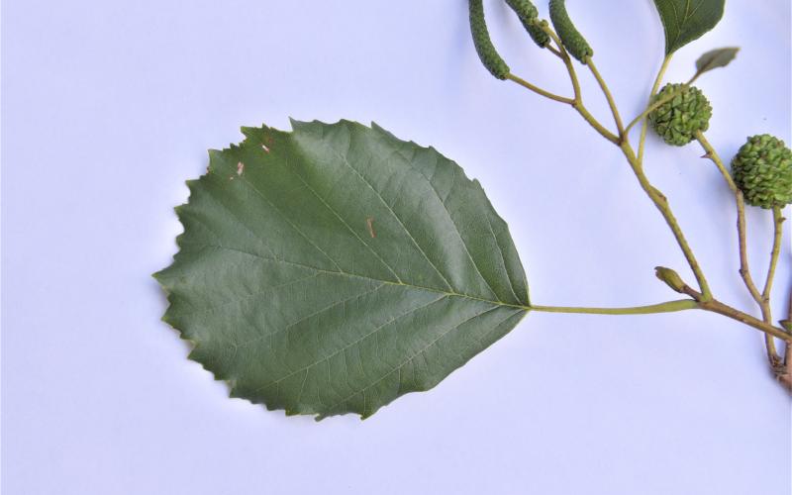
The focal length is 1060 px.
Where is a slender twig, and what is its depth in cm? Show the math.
Position in the image: (743, 249)
Endpoints: (700, 131), (779, 364)
Size in the image = √((779 − 700)² + (364 − 131)²) = 246 px
True size ≈ 5.4 cm
Depth = focal length × true size / size in the image = 1060 × 5.4 / 246 = 23.3 cm
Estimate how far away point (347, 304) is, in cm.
20.0
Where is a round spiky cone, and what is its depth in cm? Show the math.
Position in the image: (680, 114)
Endpoints: (662, 138), (699, 90)
Size in the image = √((699 − 662)² + (138 − 90)²) = 61 px
True size ≈ 1.3 cm
Depth = focal length × true size / size in the image = 1060 × 1.3 / 61 = 22.6 cm
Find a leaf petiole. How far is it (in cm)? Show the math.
Position in the image: (626, 311)
Endpoints: (531, 309), (697, 307)
Size in the image = √((697 − 531)² + (309 − 307)²) = 166 px
True size ≈ 3.2 cm
Depth = focal length × true size / size in the image = 1060 × 3.2 / 166 = 20.4 cm
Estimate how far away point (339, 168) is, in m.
0.20
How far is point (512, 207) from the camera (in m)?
0.23
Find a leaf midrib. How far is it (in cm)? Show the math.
Position in the image: (364, 277)
Endpoints: (183, 242), (528, 310)
Size in the image = √((528 − 183)² + (310 − 242)²) = 352 px
True size ≈ 6.4 cm
Depth = focal length × true size / size in the image = 1060 × 6.4 / 352 = 19.3 cm
